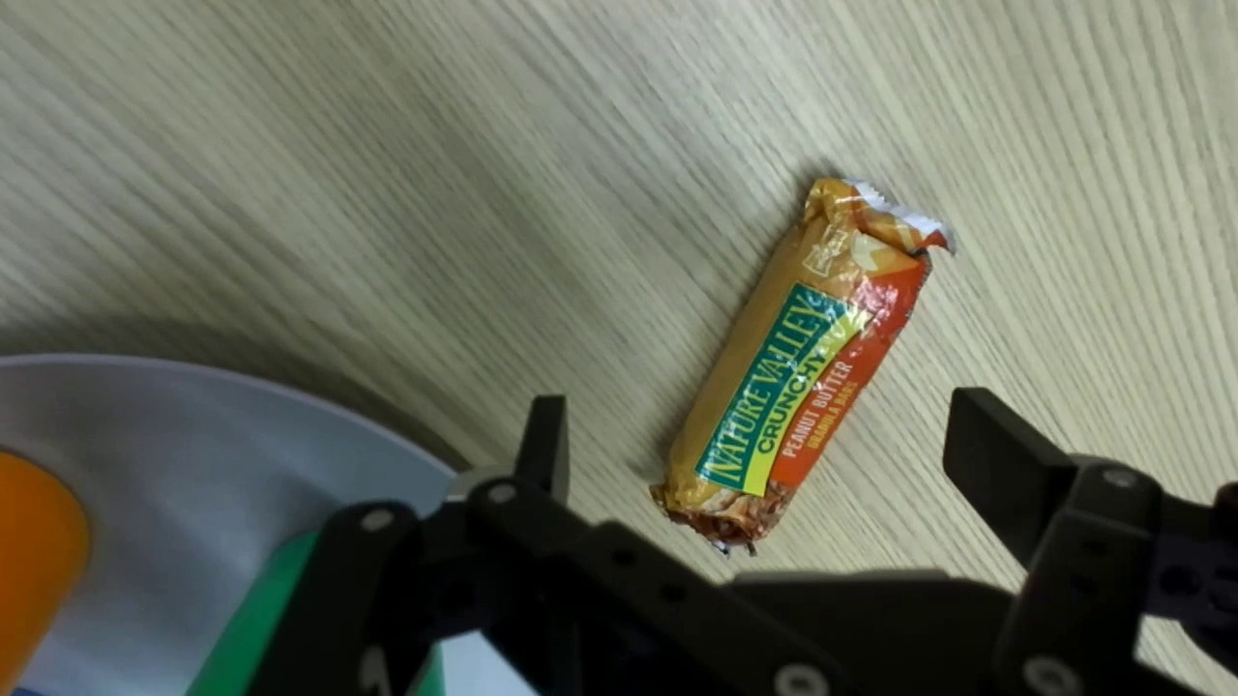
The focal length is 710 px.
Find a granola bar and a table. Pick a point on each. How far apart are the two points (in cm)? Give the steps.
Granola bar: at (793, 376), depth ≈ 20.5 cm
Table: at (465, 194), depth ≈ 19.5 cm
Offset across the image ≈ 10.6 cm
Depth offset = 20.5 - 19.5 = 1.0 cm
Distance = √(offset across the image² + depth offset²) = √(10.6² + 1.0²) = 10.6 cm
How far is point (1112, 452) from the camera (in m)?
0.272
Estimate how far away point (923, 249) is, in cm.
20.3
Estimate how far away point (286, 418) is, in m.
0.205
